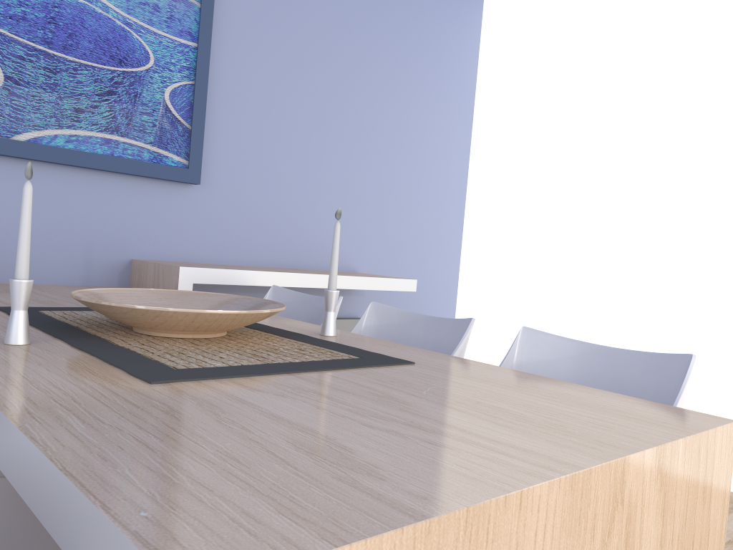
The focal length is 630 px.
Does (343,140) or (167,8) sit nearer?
(167,8)

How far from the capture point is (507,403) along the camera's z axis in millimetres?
1054

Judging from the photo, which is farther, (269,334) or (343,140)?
(343,140)

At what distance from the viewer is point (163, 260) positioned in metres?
2.82

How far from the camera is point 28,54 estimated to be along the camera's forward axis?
2339 millimetres

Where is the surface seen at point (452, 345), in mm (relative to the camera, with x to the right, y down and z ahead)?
(253, 207, 1865)

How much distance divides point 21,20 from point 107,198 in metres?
0.71

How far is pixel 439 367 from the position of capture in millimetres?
1360

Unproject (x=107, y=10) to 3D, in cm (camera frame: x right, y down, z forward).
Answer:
(-103, -105, 251)

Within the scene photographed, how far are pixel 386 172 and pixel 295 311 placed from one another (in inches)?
57.3

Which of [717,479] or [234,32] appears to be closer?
[717,479]

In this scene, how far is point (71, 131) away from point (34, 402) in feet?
6.32

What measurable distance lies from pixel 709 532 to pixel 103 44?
255cm

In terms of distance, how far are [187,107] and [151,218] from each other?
0.51 m

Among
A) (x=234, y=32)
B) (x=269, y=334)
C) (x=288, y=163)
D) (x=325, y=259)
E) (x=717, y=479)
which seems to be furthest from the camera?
(x=325, y=259)

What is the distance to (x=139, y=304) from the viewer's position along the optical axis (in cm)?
164

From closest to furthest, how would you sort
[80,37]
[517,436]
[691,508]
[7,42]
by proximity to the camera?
[517,436], [691,508], [7,42], [80,37]

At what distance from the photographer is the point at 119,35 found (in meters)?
2.55

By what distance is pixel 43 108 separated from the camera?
7.82 ft

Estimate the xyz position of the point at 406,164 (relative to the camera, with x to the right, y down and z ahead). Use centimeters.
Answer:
(24, -66, 378)

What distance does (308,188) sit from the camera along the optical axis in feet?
10.9

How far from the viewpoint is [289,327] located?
181 centimetres

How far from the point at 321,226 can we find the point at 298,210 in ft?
0.57
